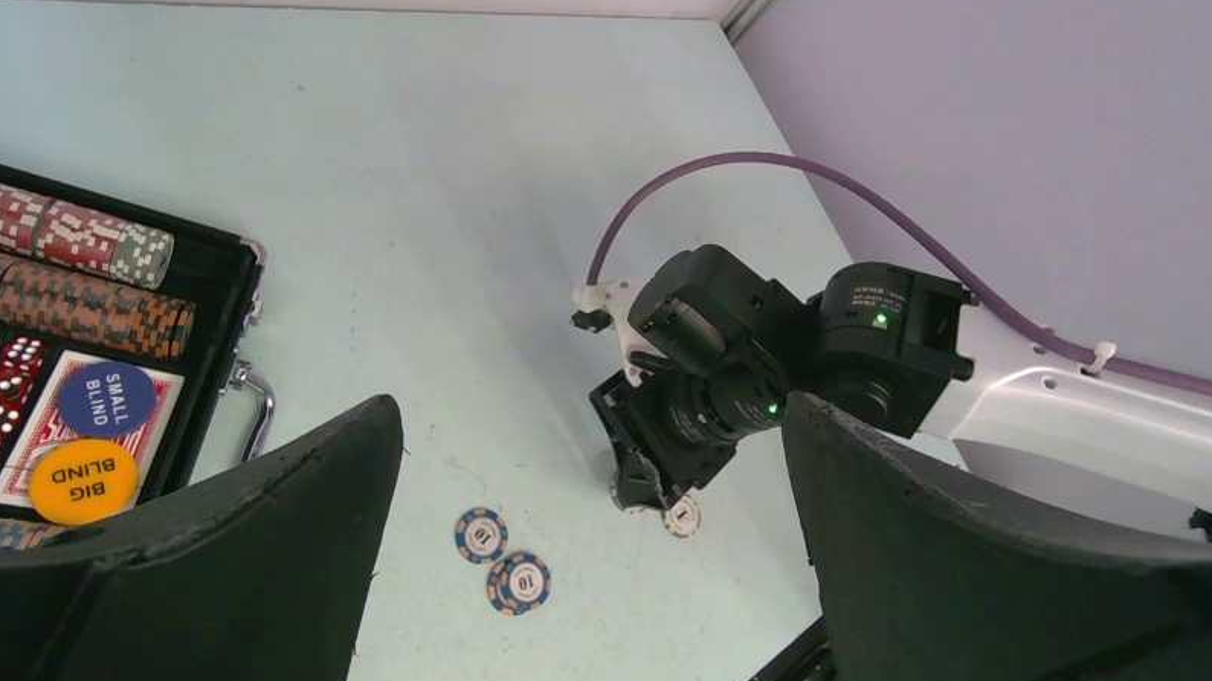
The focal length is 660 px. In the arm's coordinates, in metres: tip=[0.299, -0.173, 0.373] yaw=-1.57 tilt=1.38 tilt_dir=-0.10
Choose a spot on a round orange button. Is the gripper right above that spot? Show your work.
Round orange button: at (87, 474)
Going straight down, the gripper lands at: (340, 575)
Offset right in the image ~ -0.149 m
Offset up in the image ~ 0.043 m
Image right, in the arm's axes = (cos(yaw), sin(yaw)) = (cos(-1.57), sin(-1.57)) = (0.001, -1.000)
Image up, in the arm's axes = (-sin(yaw), cos(yaw)) = (1.000, 0.001)
Move = offset right * image right + offset up * image up = -0.149 * (0.001, -1.000) + 0.043 * (1.000, 0.001) = (0.043, 0.149) m
Goal = tip + move = (0.299, -0.173) + (0.043, 0.149) = (0.342, -0.024) m
Length of the move = sqrt(0.043**2 + 0.149**2) = 0.155 m
Lined up (within 0.02 m)? 0.155 >= 0.02, so no
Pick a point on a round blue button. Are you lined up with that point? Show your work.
Round blue button: at (106, 400)
Going straight down, the gripper lands at: (340, 575)
Offset right in the image ~ -0.153 m
Offset up in the image ~ 0.087 m
Image right, in the arm's axes = (cos(yaw), sin(yaw)) = (cos(-1.57), sin(-1.57)) = (0.001, -1.000)
Image up, in the arm's axes = (-sin(yaw), cos(yaw)) = (1.000, 0.001)
Move = offset right * image right + offset up * image up = -0.153 * (0.001, -1.000) + 0.087 * (1.000, 0.001) = (0.087, 0.153) m
Goal = tip + move = (0.299, -0.173) + (0.087, 0.153) = (0.386, -0.020) m
Length of the move = sqrt(0.087**2 + 0.153**2) = 0.176 m
Lined up (within 0.02 m)? 0.176 >= 0.02, so no
